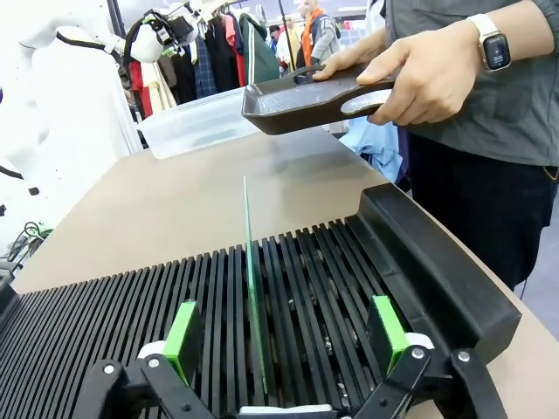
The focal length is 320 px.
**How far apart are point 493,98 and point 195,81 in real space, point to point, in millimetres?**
1791 mm

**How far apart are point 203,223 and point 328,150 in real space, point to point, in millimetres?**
258 mm

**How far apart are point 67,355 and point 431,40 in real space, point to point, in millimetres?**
426 mm

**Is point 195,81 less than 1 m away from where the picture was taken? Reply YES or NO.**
NO

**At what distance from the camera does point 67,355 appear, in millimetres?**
194 mm

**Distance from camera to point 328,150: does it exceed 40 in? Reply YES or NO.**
NO

